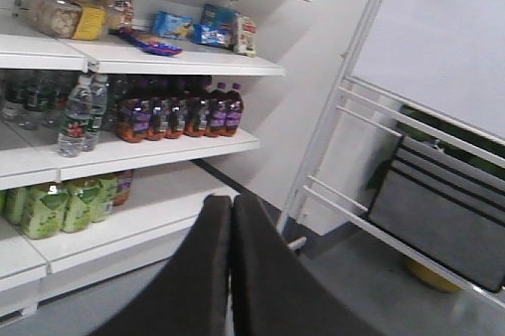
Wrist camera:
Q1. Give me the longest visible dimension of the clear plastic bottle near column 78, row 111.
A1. 228 millimeters.

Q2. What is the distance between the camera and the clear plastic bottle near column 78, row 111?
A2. 1278 millimeters.

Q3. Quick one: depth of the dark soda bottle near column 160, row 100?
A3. 1538 millimeters.

